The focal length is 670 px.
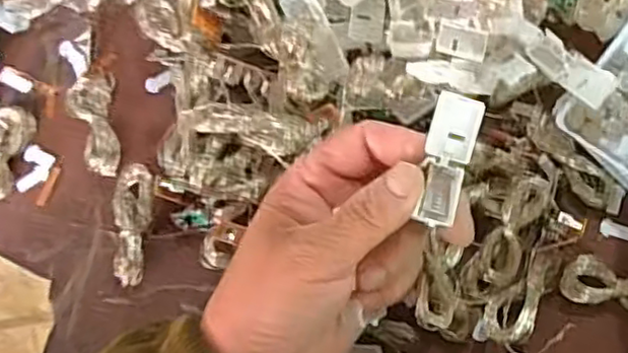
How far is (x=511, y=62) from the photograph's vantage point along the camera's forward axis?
36.0 centimetres

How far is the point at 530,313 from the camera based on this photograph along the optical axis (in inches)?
12.85

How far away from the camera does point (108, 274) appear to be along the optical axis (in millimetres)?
383

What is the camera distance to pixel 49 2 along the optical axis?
421mm

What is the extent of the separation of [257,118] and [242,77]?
0.03 meters

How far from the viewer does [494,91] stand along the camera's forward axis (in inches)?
14.16

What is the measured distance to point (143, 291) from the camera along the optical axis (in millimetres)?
376

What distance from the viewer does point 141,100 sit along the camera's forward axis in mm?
407

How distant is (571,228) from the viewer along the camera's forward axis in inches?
12.77

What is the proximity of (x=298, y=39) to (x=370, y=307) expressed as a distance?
0.465 ft

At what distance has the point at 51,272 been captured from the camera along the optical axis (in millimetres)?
389

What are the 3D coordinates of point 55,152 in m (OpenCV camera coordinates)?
(-0.138, -0.014, 0.407)

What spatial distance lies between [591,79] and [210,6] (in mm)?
204

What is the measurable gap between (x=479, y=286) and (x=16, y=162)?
0.853ft

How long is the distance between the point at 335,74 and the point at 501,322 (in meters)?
0.16

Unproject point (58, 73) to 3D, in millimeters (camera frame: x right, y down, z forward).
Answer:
(-143, -60, 424)

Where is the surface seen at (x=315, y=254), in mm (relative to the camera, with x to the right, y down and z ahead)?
(2, 30, 269)
